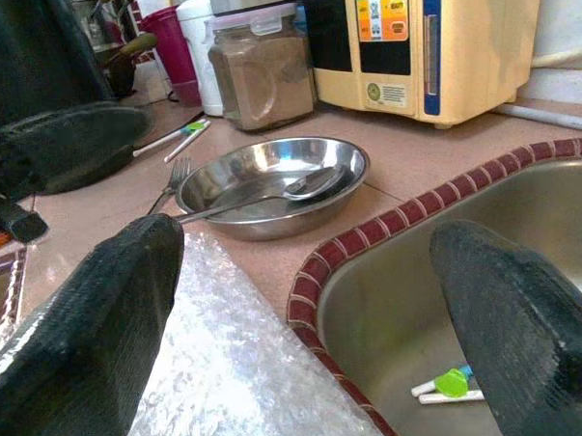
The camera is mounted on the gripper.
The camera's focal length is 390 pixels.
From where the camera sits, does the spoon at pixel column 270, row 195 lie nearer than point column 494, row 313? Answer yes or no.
No
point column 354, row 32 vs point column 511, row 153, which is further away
Point column 354, row 32
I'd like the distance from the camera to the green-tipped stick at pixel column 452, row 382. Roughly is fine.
327 mm
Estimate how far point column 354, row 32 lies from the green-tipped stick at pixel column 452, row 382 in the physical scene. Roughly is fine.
352 mm
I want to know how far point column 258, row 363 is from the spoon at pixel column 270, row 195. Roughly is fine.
207 mm
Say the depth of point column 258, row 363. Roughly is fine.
142 mm
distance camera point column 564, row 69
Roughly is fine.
400 mm
